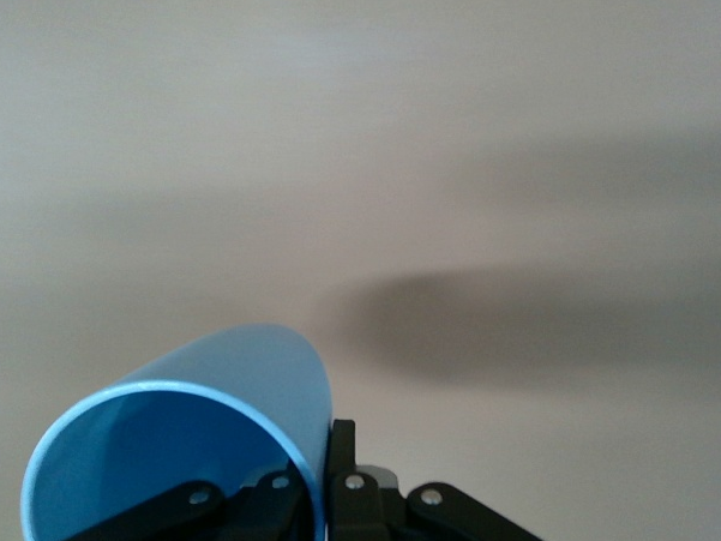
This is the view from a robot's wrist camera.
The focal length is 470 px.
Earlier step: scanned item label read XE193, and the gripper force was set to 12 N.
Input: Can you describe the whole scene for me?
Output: A black gripper with visible screws reaches in from the bottom and has one finger inside an open blue cylinder and one outside it. Behind it is a plain, blurry grey-beige surface with soft dark shadows on the right. Nothing else stands out in the view.
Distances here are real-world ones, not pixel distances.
Input: How much distance lies between pixel (527,23) and pixel (34,102), point to point? No need to be exact.
Output: Around 285mm.
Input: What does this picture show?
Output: It shows a black gripper holding the rim of a light blue, hollow, cup-like object in front of a plain pale surface.
Input: The cup near (216,386) or pixel (514,317), which one's closer?
Output: The closer one is the cup near (216,386).
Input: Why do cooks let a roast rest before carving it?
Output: Resting helps the meat hold on to its juices, so less runs out when it is sliced.
Input: Judging from the image, how far is the cup near (216,386) from pixel (121,424)? No need to be exact.
Output: I'd say 54mm.
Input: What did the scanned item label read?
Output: It read XE193.
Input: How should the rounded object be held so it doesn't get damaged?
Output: Grip its wall gently and evenly, since squeezing too hard could bend it or make it slip.
Input: Would you say pixel (121,424) sits under 70mm away from the camera?
Output: No
